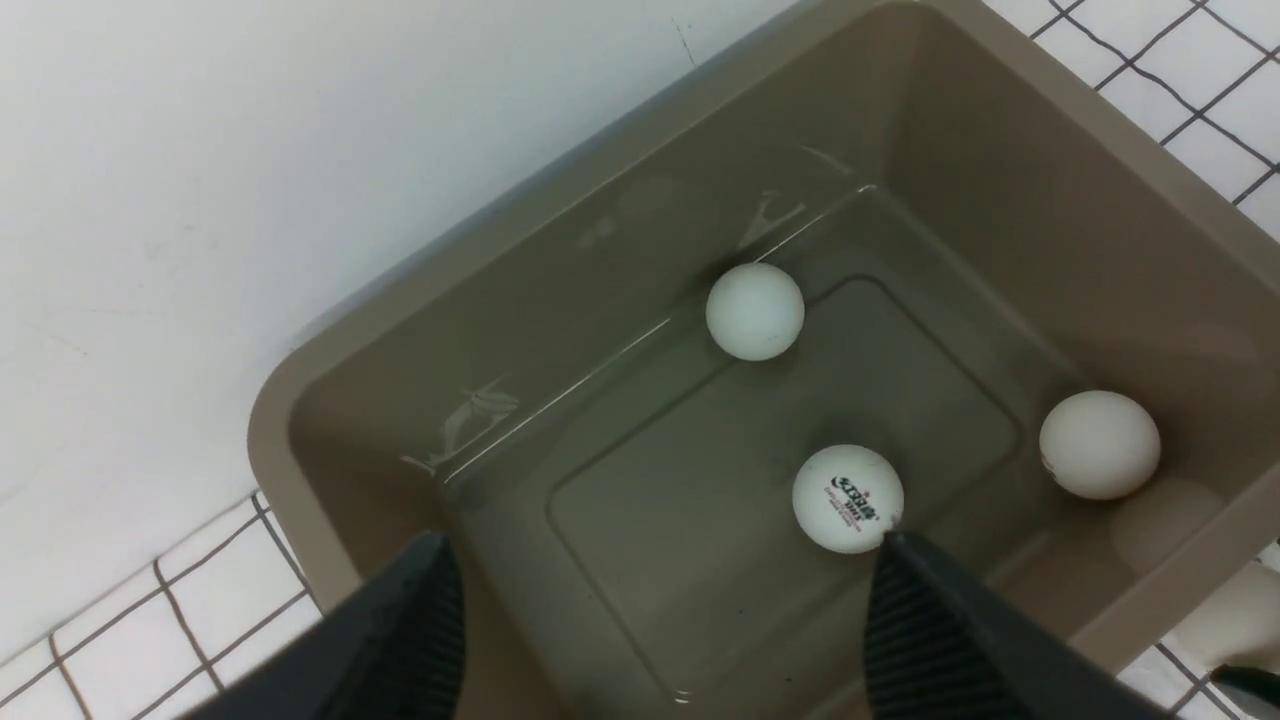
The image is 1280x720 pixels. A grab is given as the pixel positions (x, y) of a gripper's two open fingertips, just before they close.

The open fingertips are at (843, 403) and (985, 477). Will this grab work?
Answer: No

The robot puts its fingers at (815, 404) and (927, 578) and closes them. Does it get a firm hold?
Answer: Yes

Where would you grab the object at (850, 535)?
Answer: [[773, 469], [917, 544]]

